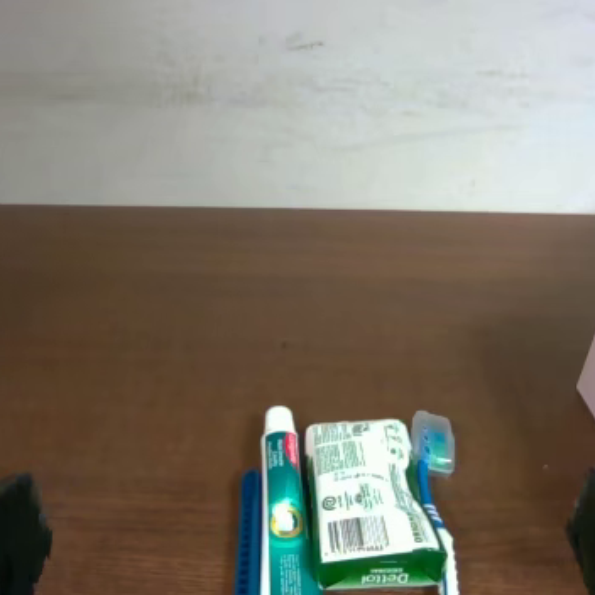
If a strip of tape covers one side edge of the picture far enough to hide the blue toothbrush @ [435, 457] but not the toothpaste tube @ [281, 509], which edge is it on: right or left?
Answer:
right
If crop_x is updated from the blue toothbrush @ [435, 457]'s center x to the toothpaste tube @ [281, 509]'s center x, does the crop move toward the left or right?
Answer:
left
